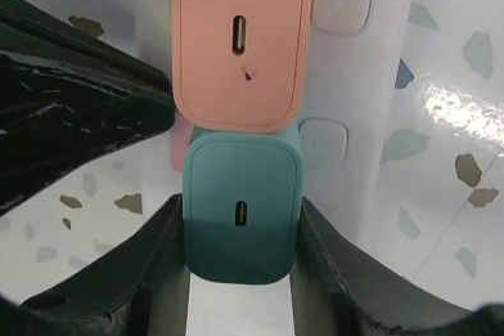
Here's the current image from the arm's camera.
In this shot, the vertical image direction of the teal plug at (239, 184) with respect to the socket is down.
In this photo, the way the salmon plug at (242, 23) must go, left or right, to reach the socket is right.
Moving the socket over to the teal plug at (239, 184) requires a horizontal shift in the frame to the left.
